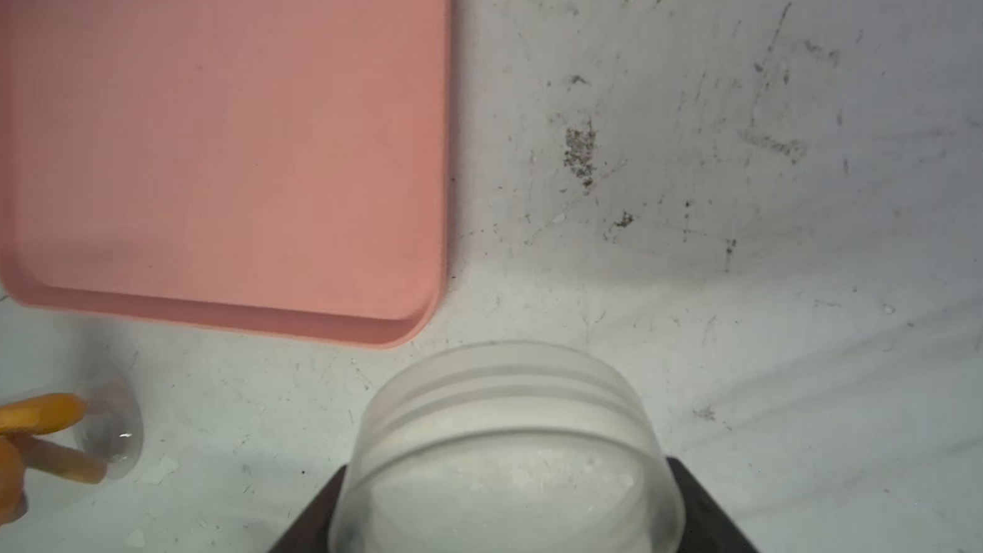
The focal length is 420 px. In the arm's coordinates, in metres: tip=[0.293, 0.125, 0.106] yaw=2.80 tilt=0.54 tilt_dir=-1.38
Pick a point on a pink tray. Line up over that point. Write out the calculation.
Pink tray: pixel (218, 25)
Going straight down, the gripper lands at: (569, 367)
Error right in the picture ≈ -0.188 m
Error up in the picture ≈ 0.157 m
Picture right, in the arm's axes = (cos(yaw), sin(yaw)) = (cos(2.80), sin(2.80)) = (-0.942, 0.335)
Picture up, in the arm's axes = (-sin(yaw), cos(yaw)) = (-0.335, -0.942)
Move = error right × picture right + error up × picture up = -0.188 × (-0.942, 0.335) + 0.157 × (-0.335, -0.942) = (0.125, -0.211) m
Target = tip + move = (0.293, 0.125) + (0.125, -0.211) = (0.418, -0.086) m
Length of the move = √(0.125² + (-0.211)²) = 0.245 m
Already lined up (within 0.02 m)? 0.245 ≥ 0.02, so no
